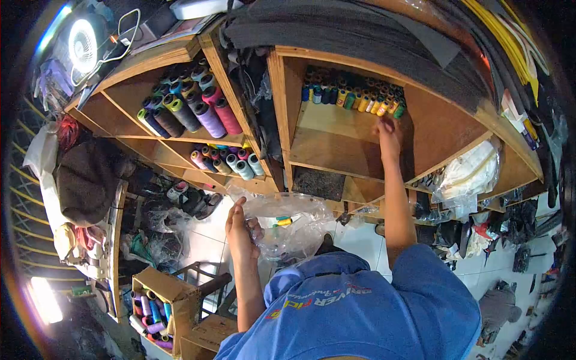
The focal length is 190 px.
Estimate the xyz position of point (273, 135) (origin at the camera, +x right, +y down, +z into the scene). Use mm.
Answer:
(-44, -116, 416)

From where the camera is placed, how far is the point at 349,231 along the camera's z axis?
4.228ft

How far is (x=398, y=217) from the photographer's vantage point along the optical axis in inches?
13.73

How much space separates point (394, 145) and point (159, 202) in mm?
1536

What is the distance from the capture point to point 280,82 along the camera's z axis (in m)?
0.243

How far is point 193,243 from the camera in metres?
1.357

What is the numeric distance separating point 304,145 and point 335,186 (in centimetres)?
30.7

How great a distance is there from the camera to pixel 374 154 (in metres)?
0.454

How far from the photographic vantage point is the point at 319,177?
73.6 cm

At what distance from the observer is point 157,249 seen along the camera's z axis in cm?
109.9

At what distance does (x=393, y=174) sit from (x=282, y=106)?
28.5cm

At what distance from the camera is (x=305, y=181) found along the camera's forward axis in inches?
29.05

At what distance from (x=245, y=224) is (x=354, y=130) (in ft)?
1.215

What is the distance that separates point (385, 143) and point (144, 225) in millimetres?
1625

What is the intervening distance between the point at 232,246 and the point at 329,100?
1.480 feet

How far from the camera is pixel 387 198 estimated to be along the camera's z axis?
38.4 centimetres

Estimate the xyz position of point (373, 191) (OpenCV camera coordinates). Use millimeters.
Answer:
(337, 27, 712)

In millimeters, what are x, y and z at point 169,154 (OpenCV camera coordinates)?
(-667, -163, 831)
